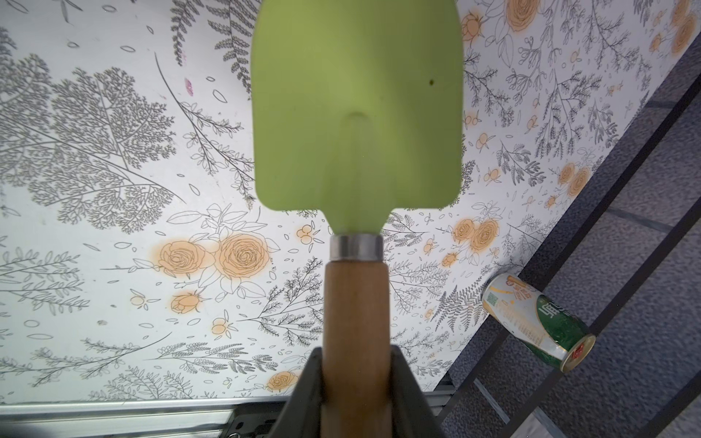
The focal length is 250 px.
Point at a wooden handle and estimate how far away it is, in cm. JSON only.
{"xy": [356, 408], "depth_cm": 6.9}
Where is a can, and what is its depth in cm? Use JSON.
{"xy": [556, 335], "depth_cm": 28.1}
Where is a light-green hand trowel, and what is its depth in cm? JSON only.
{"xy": [356, 66], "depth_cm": 7.5}
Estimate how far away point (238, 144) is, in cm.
16.7
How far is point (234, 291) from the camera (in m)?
0.210
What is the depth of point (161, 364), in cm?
21.0
